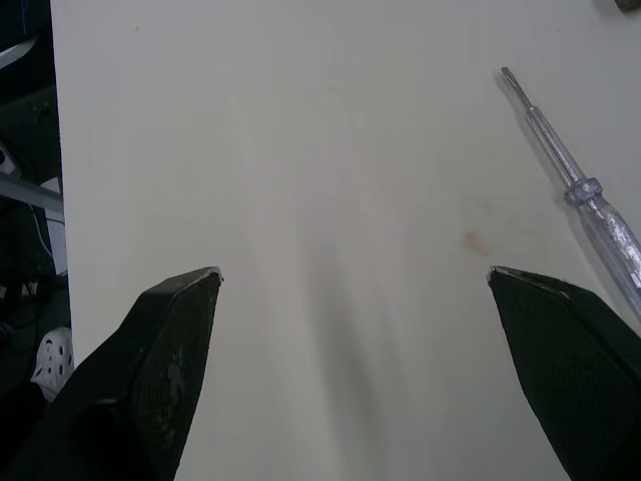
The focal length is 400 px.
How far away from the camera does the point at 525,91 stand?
179mm

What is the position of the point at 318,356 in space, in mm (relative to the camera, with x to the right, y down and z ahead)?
(-1, 51, 176)

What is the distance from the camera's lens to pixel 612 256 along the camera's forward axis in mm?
152

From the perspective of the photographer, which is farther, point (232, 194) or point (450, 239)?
point (232, 194)

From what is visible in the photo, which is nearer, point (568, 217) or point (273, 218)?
point (568, 217)

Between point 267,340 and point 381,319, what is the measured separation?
0.053 metres

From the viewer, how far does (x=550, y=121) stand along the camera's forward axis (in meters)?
0.173

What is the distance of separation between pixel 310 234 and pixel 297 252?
10mm

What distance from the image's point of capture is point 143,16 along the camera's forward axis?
259 mm

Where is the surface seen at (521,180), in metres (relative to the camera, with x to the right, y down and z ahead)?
(0.086, -0.026, 0.170)

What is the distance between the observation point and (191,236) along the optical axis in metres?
0.208

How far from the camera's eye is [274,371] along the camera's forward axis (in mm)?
179

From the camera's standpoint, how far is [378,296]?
175 millimetres

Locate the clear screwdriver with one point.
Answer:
[581,189]

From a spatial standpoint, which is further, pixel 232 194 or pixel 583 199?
pixel 232 194

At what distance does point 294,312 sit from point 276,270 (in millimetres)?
22

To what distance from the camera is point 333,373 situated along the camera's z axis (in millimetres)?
173
